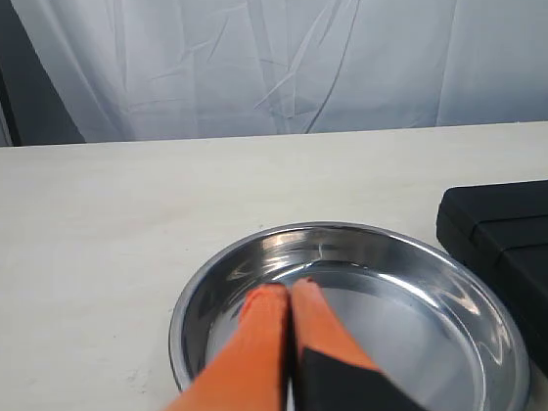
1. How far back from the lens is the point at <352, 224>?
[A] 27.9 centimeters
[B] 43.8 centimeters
B
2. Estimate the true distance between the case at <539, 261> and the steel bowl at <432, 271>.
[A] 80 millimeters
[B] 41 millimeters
A
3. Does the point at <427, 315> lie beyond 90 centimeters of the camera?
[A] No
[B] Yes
A
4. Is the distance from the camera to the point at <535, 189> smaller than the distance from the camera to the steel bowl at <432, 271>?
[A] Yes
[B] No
B
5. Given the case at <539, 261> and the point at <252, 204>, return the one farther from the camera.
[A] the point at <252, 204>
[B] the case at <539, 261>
A
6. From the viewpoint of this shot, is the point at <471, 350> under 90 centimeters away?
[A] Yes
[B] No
A
